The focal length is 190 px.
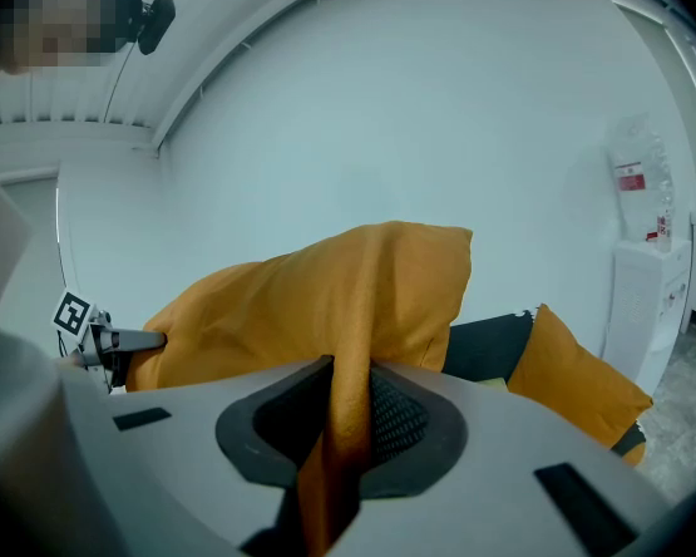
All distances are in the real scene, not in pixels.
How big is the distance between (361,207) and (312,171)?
320 millimetres

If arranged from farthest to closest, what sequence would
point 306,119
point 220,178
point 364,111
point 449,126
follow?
point 220,178, point 306,119, point 364,111, point 449,126

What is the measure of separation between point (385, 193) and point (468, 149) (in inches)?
15.42

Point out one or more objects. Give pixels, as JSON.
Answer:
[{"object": "pillow", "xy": [316, 299]}]

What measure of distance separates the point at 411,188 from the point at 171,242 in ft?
7.171

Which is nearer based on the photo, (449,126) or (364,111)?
(449,126)

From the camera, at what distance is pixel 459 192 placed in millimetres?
647

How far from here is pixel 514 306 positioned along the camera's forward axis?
669mm

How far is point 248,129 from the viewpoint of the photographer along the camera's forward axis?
0.903 meters

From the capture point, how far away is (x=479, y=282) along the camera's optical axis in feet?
2.319

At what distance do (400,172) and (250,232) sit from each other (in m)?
0.915

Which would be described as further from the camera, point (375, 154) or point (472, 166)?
point (375, 154)

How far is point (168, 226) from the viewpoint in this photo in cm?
145.0

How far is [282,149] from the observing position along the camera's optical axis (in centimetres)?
86.4

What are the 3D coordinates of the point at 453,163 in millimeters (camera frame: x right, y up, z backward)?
(426, 451, -623)

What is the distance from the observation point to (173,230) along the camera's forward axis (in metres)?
1.427

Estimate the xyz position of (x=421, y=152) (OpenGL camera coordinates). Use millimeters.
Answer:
(308, 512, -653)

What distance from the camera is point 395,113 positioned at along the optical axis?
2.083 feet
